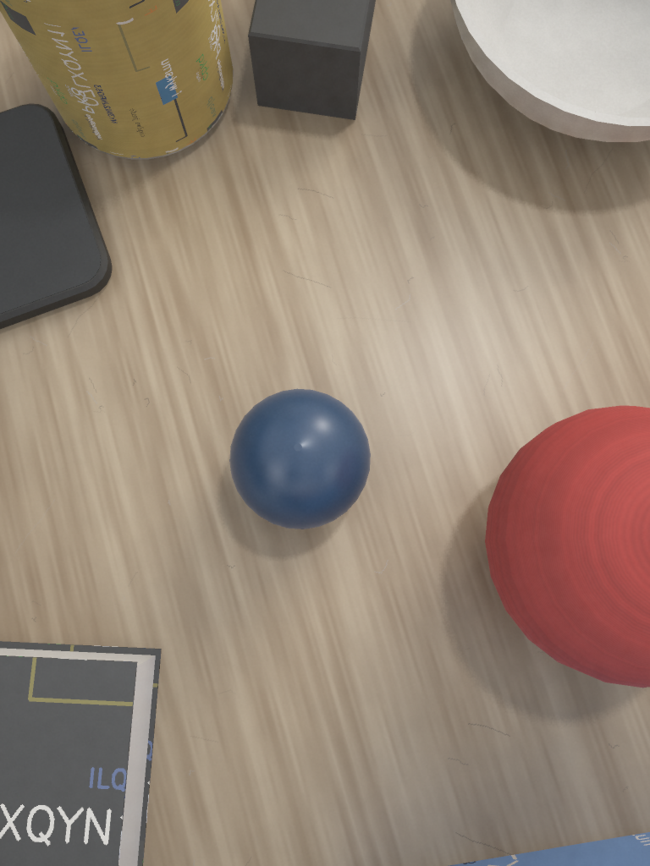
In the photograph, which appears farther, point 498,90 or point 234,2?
point 234,2

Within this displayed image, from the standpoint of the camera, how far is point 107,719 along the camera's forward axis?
0.191 meters

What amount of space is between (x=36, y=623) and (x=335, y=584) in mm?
97

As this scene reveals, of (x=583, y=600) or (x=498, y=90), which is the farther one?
(x=498, y=90)

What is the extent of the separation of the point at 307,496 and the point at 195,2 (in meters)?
0.147

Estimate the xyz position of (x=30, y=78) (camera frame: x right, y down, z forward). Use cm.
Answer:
(-11.0, -13.3, 26.1)

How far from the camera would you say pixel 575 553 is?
0.547 ft

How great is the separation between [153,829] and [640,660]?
0.498ft

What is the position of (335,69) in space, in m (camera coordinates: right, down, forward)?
(0.004, -0.121, 0.233)

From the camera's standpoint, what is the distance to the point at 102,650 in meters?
0.223

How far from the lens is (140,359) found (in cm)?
24.1

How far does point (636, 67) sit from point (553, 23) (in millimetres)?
35

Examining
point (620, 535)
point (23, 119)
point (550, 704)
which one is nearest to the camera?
point (620, 535)

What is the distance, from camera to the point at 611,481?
0.168 meters

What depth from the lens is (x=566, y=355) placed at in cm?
24.2

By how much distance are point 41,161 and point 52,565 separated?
14.1 cm

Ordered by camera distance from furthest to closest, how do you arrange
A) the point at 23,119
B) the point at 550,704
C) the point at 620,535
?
the point at 23,119 > the point at 550,704 > the point at 620,535

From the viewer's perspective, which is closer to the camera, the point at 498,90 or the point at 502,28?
the point at 498,90

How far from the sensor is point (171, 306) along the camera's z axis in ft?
0.803

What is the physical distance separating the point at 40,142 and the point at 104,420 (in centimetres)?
10.2

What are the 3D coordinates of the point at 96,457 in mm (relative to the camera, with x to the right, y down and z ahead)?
(-77, 8, 235)

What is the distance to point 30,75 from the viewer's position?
10.27 inches

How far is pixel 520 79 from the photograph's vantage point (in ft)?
0.717
